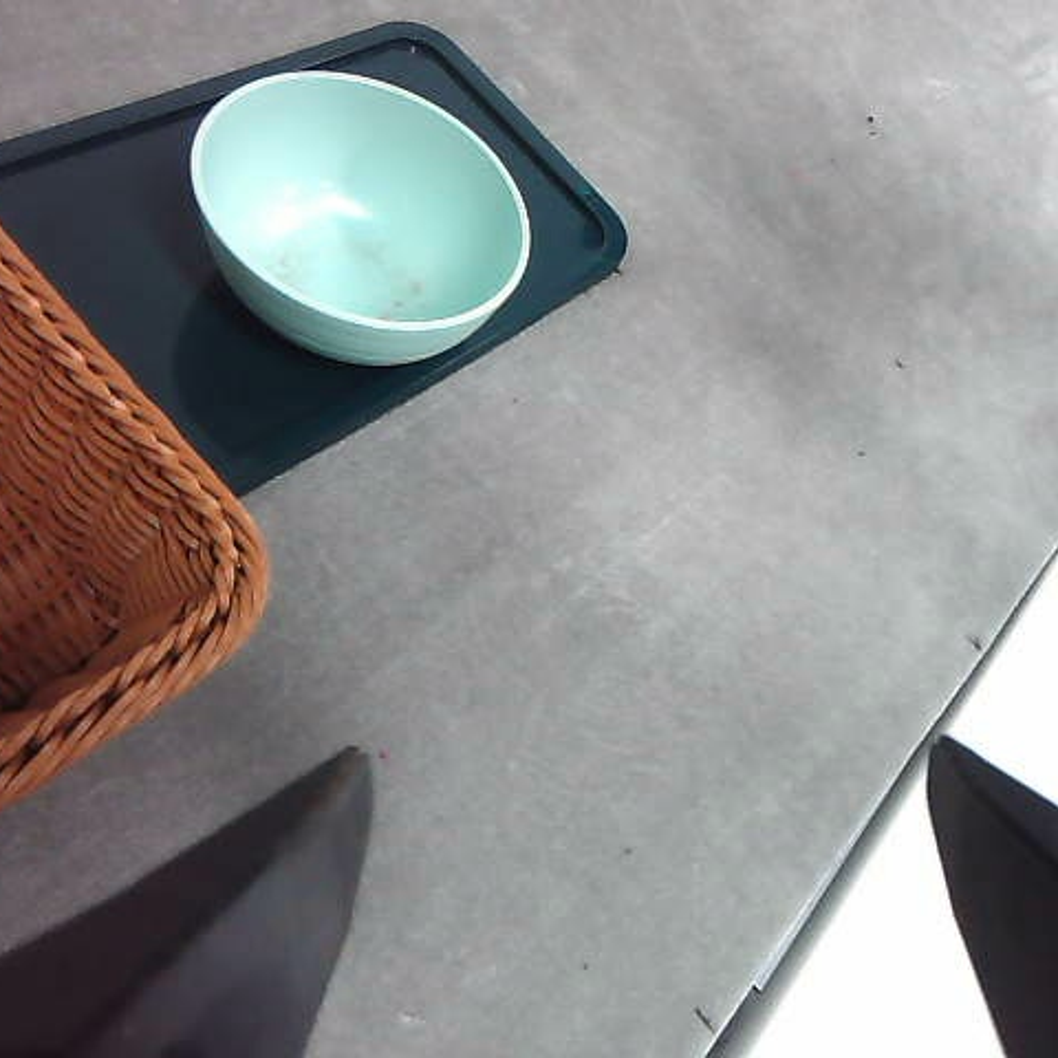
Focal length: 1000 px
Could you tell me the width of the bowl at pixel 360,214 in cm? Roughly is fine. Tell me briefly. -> The bowl at pixel 360,214: about 12 cm.
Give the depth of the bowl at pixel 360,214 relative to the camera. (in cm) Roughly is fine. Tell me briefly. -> Around 42 cm.
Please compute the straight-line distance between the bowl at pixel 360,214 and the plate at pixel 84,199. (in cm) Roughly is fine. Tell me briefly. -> Roughly 10 cm.
